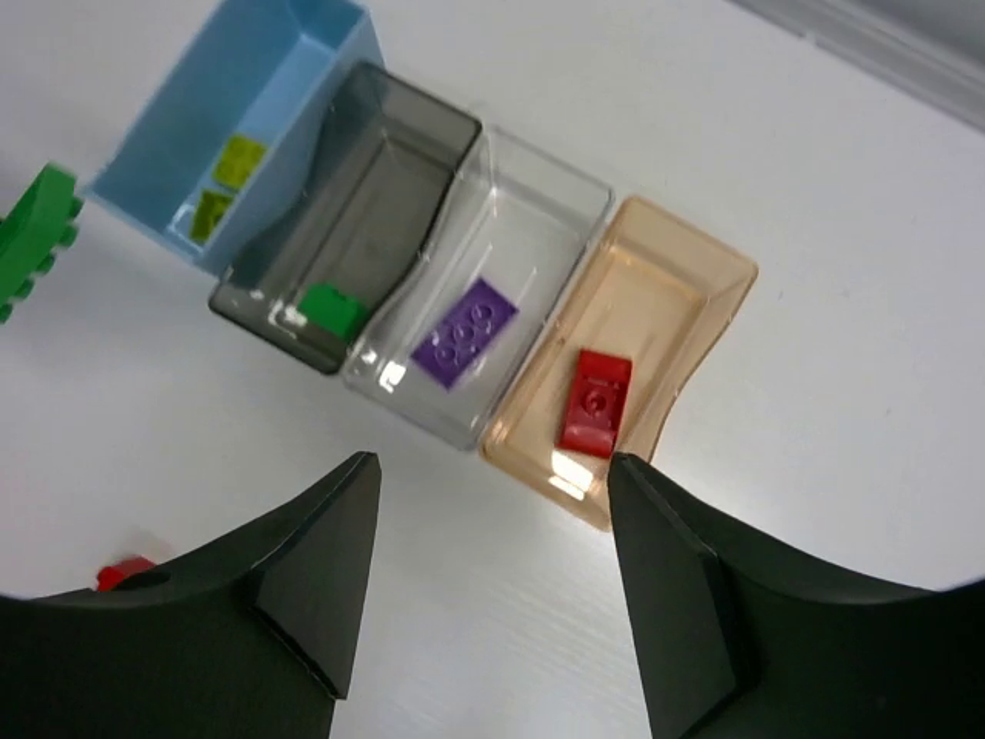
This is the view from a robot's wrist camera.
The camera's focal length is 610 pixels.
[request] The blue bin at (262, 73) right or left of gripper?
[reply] Left.
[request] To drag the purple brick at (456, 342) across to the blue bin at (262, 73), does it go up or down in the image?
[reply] Up.
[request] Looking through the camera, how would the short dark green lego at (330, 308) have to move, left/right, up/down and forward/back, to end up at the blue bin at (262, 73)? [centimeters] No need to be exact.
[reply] Left: 5 cm, up: 15 cm, forward: 3 cm.
